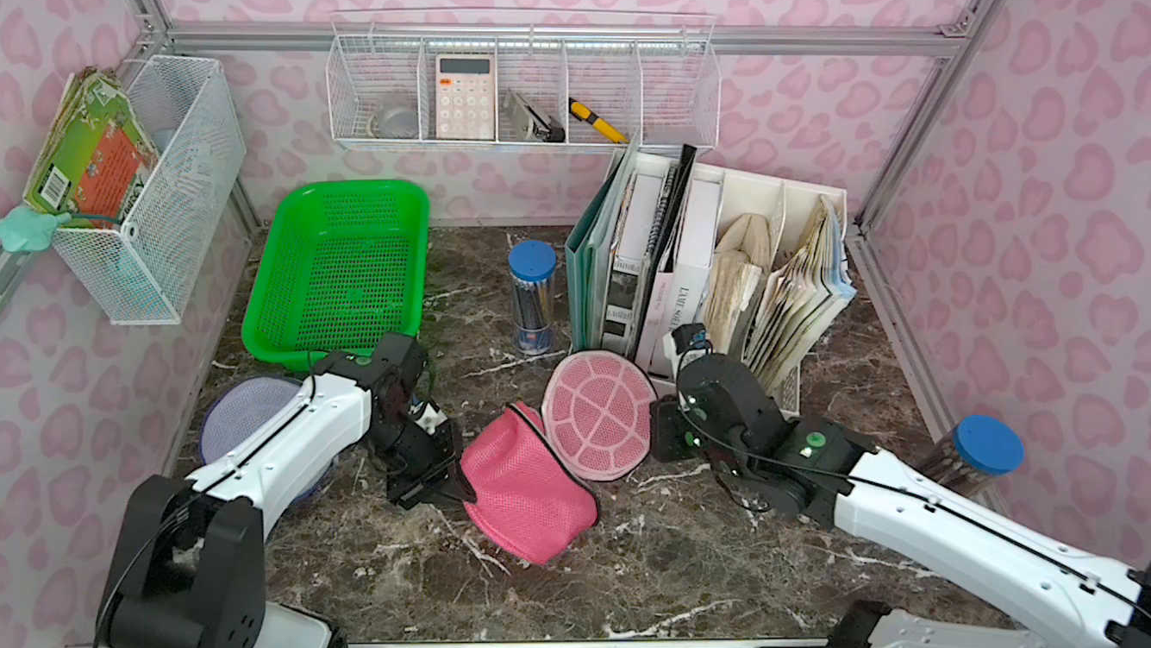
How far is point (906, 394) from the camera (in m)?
0.997
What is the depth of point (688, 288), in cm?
84.8
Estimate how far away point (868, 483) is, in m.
0.520
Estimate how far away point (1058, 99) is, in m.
0.838
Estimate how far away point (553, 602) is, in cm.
81.1
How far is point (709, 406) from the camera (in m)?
0.598
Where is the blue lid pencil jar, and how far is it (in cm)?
(533, 263), 90.7 cm
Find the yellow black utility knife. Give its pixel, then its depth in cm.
(577, 109), 100.4 cm
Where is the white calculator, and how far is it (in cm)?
(464, 86), 96.1 cm
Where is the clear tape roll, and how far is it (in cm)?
(392, 122), 94.5 cm
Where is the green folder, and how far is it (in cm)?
(589, 244), 76.4 cm
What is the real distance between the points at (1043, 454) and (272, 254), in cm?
118.1
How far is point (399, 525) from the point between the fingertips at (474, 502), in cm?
14.2
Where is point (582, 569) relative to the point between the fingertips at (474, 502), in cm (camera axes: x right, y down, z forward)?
13.7, 10.1, 3.8
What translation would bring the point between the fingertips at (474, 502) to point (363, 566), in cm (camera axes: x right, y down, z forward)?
-14.8, 9.8, 4.3
